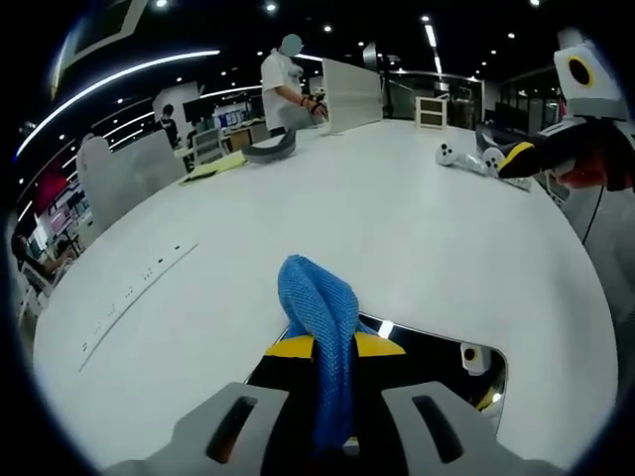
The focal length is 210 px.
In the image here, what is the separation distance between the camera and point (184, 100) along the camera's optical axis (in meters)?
3.500

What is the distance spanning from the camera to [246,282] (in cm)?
18.5

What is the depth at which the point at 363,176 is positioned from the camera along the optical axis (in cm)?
37.0

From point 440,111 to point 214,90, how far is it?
19.934ft

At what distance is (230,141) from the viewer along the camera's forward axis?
3.744m

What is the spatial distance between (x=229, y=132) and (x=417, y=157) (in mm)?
4770

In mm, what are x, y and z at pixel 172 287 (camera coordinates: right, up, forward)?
(-179, -51, 187)

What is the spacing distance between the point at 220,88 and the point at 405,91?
536.6cm

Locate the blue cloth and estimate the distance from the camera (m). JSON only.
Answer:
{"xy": [322, 327], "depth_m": 0.104}

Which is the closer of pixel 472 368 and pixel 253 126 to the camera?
pixel 472 368

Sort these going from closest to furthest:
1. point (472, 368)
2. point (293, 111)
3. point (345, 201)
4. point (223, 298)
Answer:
point (472, 368)
point (223, 298)
point (345, 201)
point (293, 111)

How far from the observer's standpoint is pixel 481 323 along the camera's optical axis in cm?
11.9

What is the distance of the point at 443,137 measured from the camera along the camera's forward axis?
72.1cm

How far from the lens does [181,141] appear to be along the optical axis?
298.5cm

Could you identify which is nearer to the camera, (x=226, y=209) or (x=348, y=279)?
(x=348, y=279)

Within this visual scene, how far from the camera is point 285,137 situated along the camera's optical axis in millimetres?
562

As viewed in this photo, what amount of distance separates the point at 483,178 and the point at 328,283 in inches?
16.55

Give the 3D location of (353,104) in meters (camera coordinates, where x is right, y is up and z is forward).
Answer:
(0.128, 0.713, 0.910)
